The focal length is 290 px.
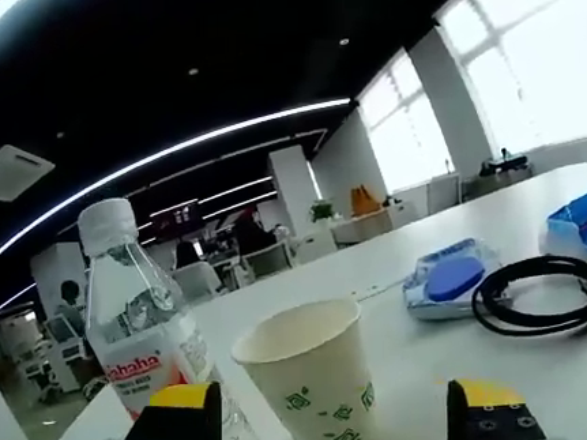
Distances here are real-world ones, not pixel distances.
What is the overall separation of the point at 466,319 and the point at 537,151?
8.625 ft

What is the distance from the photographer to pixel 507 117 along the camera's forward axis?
2.100m

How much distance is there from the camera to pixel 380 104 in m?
4.061

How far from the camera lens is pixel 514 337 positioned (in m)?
0.160

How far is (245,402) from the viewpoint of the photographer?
22.8 cm

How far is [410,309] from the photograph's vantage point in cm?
25.6

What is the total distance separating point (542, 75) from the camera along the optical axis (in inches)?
60.67

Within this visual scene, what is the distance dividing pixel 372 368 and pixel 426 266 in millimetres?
232

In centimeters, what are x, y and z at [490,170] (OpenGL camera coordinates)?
(165.9, 47.1, -204.9)

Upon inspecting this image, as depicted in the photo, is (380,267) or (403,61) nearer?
(380,267)

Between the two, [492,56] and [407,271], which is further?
[492,56]

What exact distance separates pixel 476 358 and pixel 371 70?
4712 millimetres

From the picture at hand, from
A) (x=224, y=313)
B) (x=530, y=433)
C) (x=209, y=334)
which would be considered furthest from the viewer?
(x=224, y=313)

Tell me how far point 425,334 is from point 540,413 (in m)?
0.149

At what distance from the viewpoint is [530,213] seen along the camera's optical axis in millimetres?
487

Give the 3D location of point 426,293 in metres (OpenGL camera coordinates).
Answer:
(0.156, -0.085, -0.308)

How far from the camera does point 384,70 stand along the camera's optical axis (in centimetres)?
374.9

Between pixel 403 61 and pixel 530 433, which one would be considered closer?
pixel 530 433

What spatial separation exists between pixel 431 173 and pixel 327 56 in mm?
2149

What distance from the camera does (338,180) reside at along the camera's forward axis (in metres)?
5.670

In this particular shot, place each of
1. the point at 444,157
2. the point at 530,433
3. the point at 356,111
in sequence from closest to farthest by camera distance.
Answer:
the point at 530,433 < the point at 444,157 < the point at 356,111

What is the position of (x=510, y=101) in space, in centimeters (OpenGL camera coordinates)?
(195.4, 120.6, -200.7)

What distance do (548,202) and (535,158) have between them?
2073 mm
